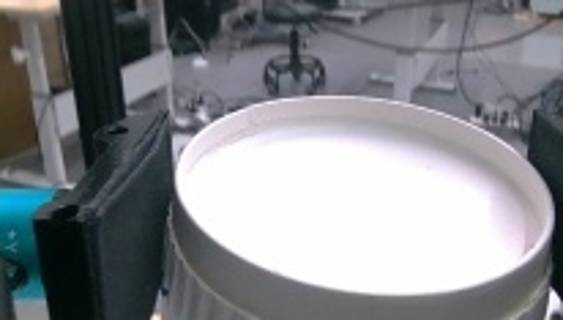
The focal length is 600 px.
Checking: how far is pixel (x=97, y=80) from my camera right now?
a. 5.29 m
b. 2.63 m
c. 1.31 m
c. 1.31 m
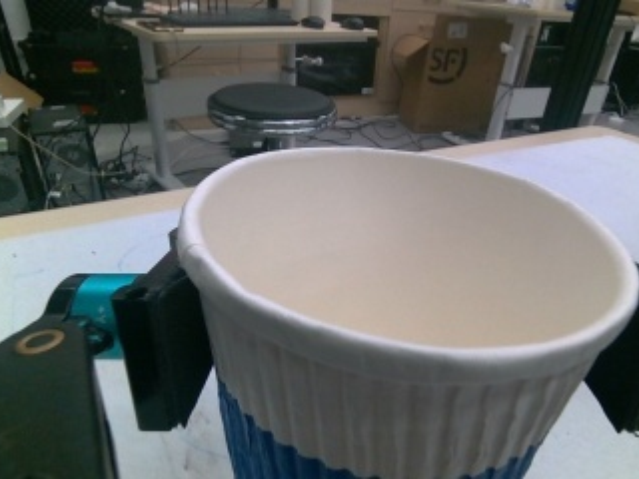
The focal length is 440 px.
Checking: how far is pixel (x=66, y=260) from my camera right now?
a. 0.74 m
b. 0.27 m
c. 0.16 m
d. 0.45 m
b. 0.27 m
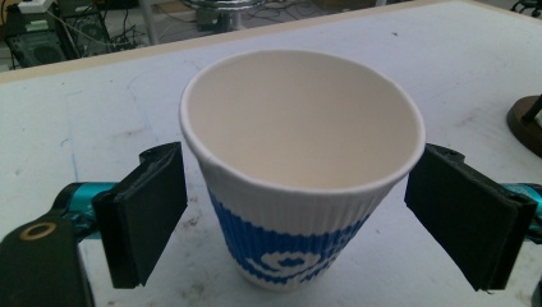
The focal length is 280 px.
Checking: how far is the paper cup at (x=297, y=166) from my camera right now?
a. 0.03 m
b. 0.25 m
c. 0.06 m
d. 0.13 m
d. 0.13 m
